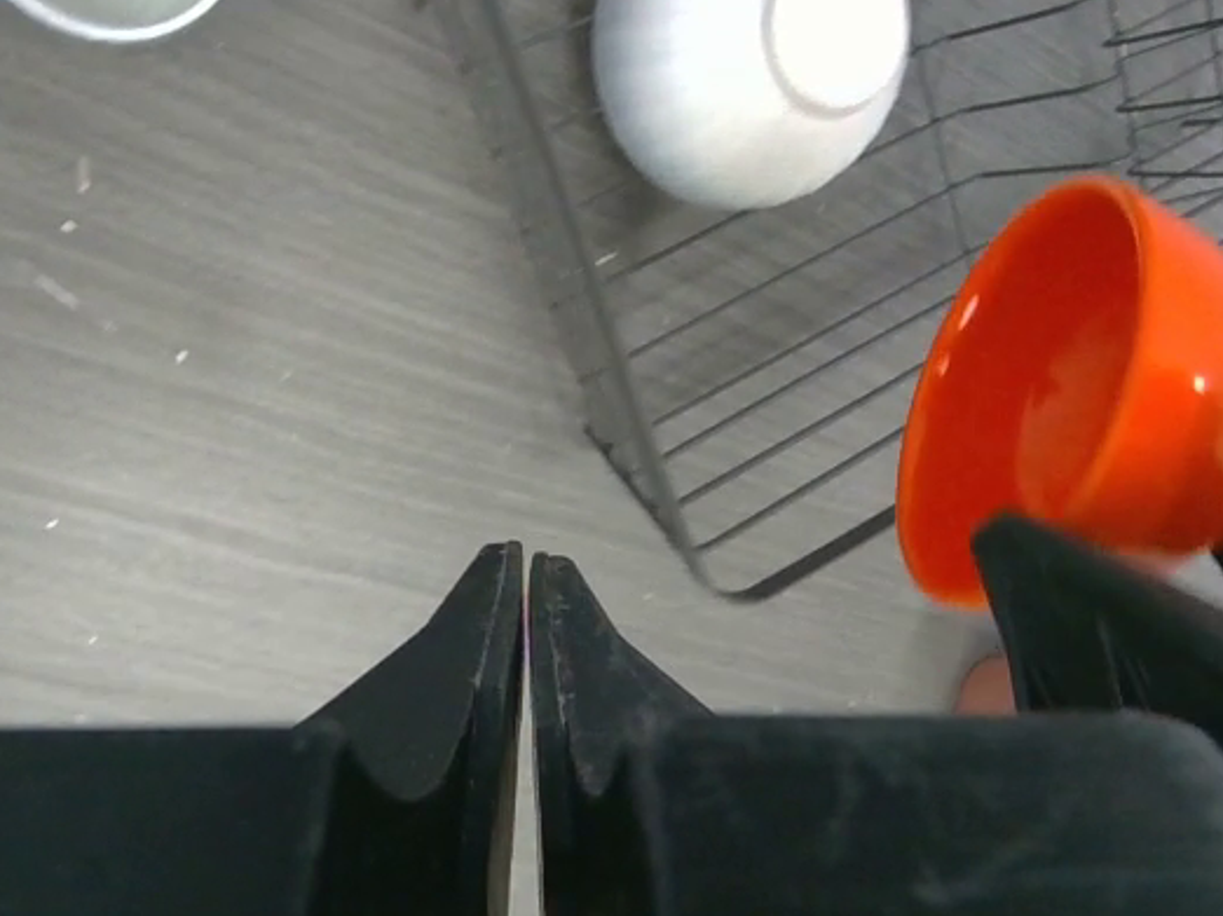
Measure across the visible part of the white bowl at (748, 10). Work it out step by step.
Real span ≈ 10.6 cm
Edges: (593, 44), (907, 44)
Apparent span = 907 − 593 = 314 px
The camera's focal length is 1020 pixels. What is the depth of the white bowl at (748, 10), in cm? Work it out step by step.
Distance from the camera = focal length × real span ÷ apparent span = 1020 × 10.6 ÷ 314 = 34.4 cm
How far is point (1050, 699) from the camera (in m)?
0.20
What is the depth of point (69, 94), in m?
0.33
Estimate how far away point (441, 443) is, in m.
0.40
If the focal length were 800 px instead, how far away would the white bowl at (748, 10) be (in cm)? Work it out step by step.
Distance from the camera = focal length × real span ÷ apparent span = 800 × 10.6 ÷ 314 = 27.0 cm
